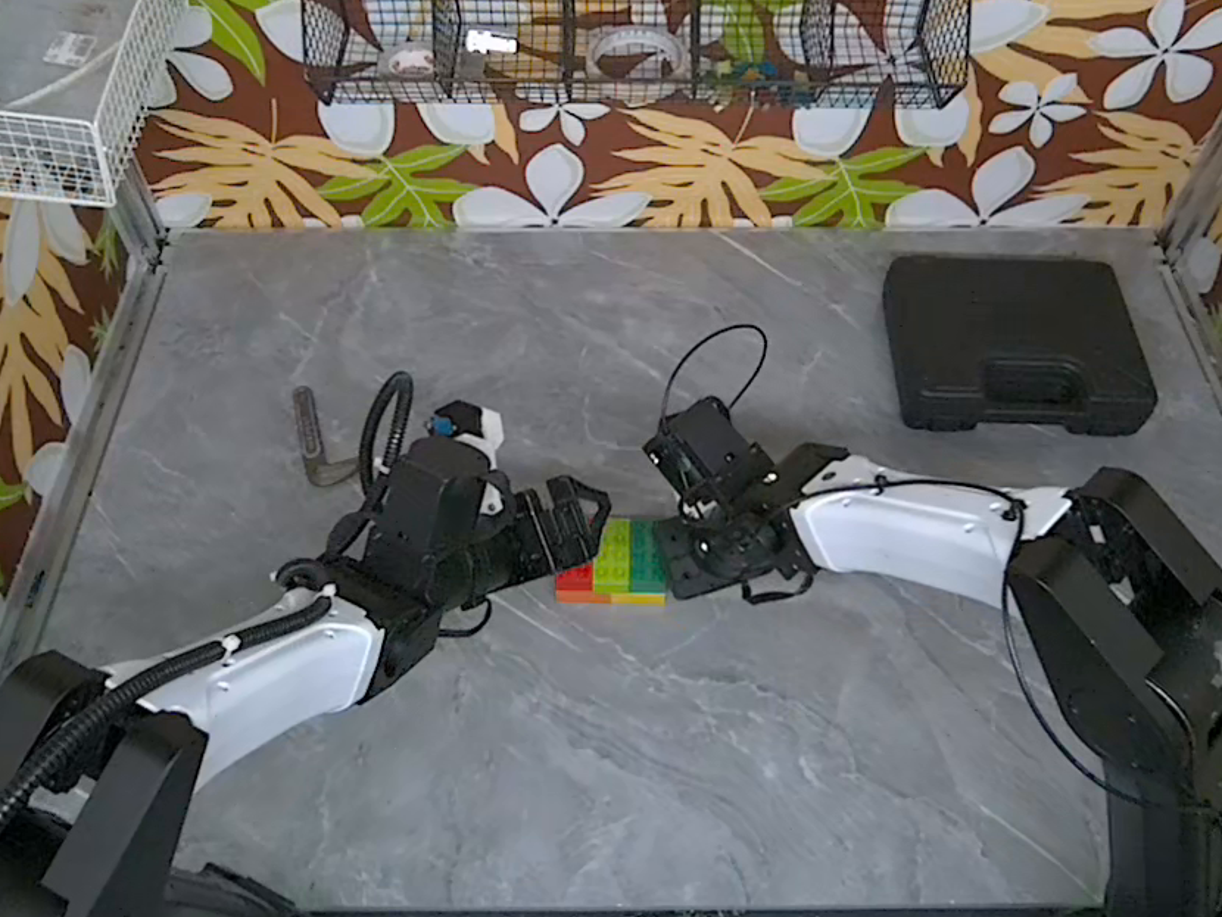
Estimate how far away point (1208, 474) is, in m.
1.047
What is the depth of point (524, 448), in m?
1.052
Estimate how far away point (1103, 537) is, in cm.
57.1
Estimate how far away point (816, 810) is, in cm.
84.4
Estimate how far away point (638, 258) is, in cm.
121.7
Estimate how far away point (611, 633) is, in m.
0.933
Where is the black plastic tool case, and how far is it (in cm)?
(970, 353), 106.8 cm
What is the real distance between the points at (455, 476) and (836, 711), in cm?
41.0
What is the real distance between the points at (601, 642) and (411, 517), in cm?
29.9
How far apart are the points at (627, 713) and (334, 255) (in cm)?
61.9
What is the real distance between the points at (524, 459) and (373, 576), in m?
0.348
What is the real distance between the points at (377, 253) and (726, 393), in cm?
42.6
